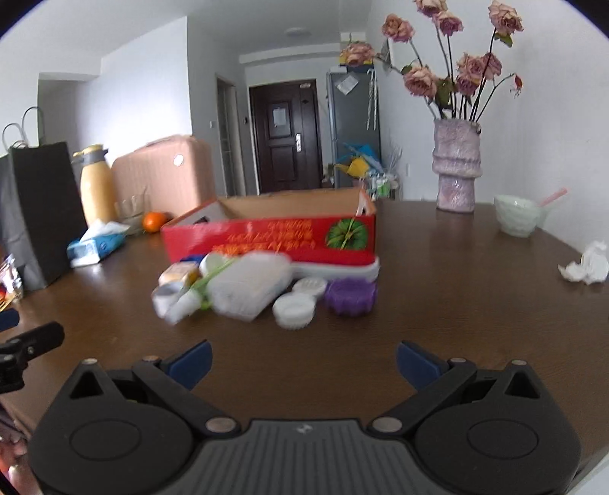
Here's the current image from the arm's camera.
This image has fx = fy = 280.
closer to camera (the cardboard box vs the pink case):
cardboard box
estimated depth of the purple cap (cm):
28
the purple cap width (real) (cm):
5
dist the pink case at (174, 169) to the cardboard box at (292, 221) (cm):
49
